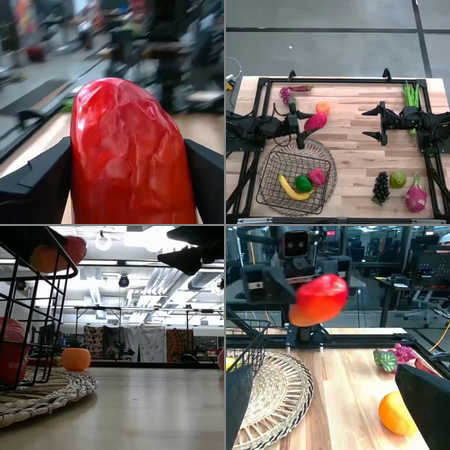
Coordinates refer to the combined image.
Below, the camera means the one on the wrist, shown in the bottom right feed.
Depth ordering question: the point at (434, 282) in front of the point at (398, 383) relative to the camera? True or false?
False.
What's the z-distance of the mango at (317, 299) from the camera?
Roughly 0.262 m.
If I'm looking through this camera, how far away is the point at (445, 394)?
Roughly 0.080 m.
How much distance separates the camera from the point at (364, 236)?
Roughly 3.486 m.
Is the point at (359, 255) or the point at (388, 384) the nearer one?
The point at (388, 384).
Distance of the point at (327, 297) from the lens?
Roughly 0.261 m.
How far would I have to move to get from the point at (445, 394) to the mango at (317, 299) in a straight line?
Roughly 0.206 m.
